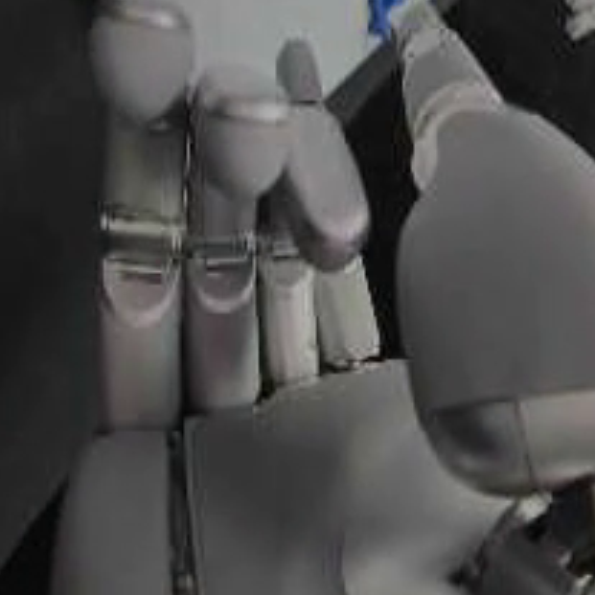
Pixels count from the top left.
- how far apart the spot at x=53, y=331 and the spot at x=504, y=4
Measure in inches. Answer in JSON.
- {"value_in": 55.0}
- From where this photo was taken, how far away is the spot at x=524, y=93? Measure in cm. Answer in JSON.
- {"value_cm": 89.0}
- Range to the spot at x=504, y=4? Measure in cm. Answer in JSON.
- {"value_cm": 100.1}
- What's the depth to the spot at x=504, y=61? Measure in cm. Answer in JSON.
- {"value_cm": 92.5}
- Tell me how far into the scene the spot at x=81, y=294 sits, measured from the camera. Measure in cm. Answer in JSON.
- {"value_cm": 23.3}
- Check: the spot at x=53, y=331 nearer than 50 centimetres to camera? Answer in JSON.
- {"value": true}
